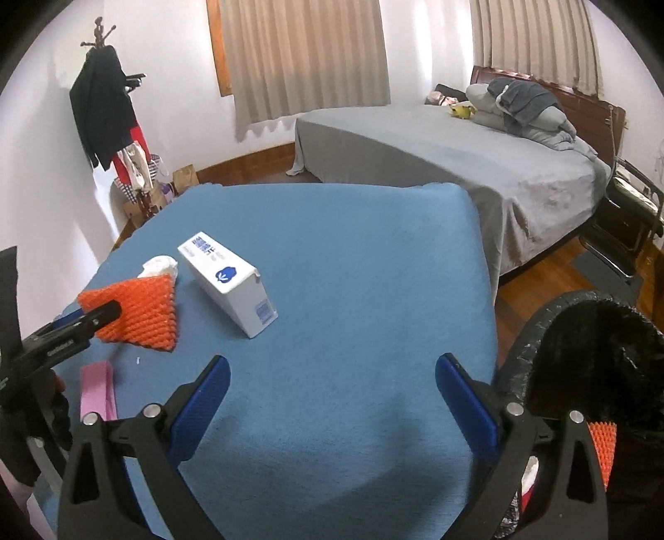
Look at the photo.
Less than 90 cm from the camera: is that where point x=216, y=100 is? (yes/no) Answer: no
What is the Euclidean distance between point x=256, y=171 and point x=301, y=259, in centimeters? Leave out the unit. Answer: 224.3
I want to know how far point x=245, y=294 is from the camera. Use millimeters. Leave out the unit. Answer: 171
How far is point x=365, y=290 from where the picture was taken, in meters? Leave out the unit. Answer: 0.221
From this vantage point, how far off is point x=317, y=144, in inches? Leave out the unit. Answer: 58.5
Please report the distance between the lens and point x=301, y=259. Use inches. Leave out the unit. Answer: 10.3
